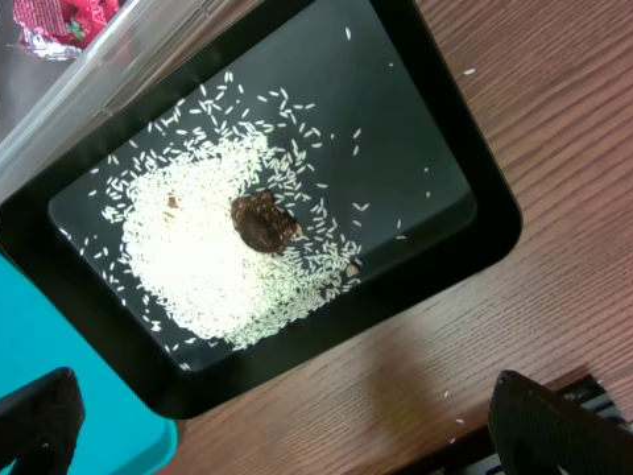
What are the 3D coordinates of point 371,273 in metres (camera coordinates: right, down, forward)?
(0.037, 0.025, 0.298)

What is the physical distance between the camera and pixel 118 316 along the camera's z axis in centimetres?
30.3

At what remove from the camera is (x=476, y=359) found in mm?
328

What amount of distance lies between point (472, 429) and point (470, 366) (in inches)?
1.95

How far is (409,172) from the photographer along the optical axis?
27.4 centimetres

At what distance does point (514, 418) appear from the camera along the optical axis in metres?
0.089

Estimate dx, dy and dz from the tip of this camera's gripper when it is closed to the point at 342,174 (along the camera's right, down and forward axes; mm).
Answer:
(23, -74, 178)

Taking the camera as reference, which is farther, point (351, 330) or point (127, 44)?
point (351, 330)

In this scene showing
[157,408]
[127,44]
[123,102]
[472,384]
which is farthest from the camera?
[472,384]

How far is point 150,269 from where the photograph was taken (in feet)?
0.965

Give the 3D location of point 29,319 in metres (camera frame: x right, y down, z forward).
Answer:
(-0.219, 0.063, 0.308)

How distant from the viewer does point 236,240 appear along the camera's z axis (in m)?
0.286

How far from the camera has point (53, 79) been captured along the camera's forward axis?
24.8 cm

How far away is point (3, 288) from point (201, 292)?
15.0cm

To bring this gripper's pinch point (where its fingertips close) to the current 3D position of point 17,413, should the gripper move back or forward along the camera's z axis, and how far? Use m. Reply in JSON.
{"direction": "back", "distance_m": 0.025}

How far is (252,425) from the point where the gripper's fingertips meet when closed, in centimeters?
28.6

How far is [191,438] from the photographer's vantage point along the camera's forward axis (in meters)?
0.354

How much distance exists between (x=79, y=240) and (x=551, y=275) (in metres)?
0.327

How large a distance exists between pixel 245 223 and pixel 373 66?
0.392 feet

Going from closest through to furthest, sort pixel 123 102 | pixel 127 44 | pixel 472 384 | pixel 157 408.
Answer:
1. pixel 127 44
2. pixel 123 102
3. pixel 157 408
4. pixel 472 384

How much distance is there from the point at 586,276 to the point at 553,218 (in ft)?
0.170

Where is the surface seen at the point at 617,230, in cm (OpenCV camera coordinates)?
(19.6, -0.5, 29.3)

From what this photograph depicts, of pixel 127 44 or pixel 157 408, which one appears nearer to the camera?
pixel 127 44

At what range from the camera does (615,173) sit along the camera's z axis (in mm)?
279

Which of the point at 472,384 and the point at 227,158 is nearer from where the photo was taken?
the point at 227,158

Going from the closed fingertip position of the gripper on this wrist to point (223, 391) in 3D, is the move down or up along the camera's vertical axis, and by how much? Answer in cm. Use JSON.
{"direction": "down", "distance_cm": 7.5}
